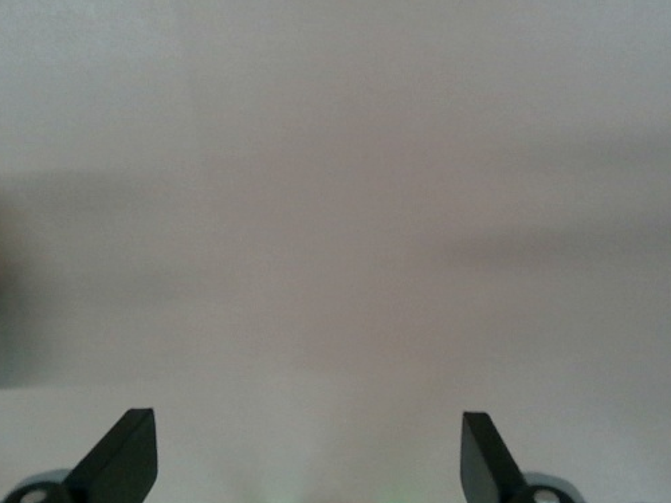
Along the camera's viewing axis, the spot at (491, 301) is 568 mm out.
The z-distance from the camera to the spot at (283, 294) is 578 mm.
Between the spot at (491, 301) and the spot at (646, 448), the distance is 290 mm.
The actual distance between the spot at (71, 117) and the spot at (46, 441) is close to 421 mm.
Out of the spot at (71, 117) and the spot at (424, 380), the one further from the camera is the spot at (424, 380).
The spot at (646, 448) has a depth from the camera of 632 mm.
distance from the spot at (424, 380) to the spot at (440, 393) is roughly 27 mm
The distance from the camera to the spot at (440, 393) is 616 mm.
